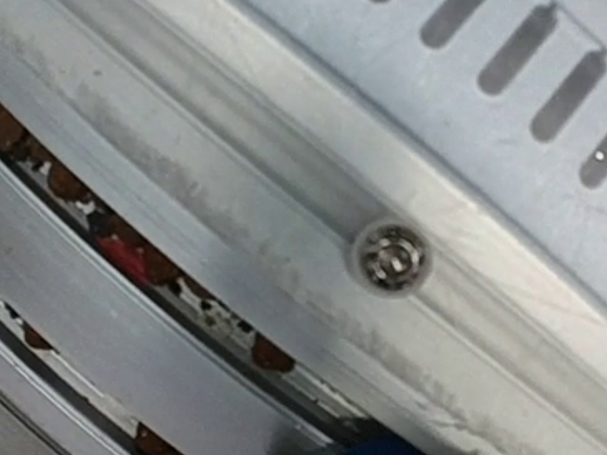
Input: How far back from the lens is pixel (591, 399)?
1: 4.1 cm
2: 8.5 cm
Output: 2
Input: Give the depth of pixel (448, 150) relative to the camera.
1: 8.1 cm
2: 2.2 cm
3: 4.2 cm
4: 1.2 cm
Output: 1
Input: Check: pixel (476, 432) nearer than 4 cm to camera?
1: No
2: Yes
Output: 1
